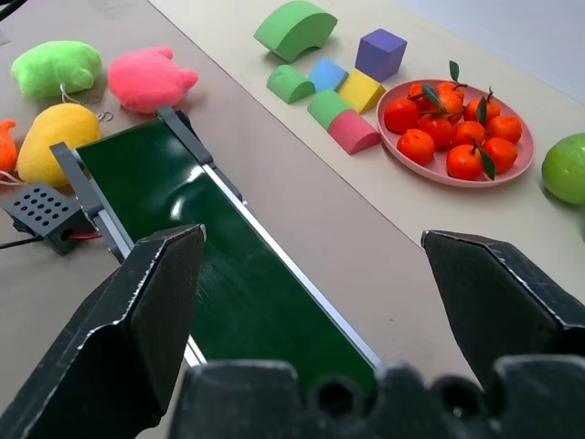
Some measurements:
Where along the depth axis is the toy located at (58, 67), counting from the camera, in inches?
Estimated at 17.2in.
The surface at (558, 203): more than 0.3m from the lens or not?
yes
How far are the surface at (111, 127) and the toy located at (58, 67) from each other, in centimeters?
9.4cm
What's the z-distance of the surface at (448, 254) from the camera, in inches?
I'd say 3.5in.
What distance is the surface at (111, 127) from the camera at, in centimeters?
Around 44.6cm.
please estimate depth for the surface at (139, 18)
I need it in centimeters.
Roughly 62.7cm from the viewpoint.
